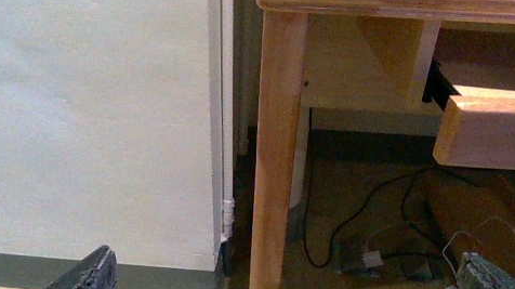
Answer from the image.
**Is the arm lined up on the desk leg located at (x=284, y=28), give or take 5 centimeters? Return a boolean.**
true

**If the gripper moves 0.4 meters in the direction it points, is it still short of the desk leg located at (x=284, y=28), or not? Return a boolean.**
false

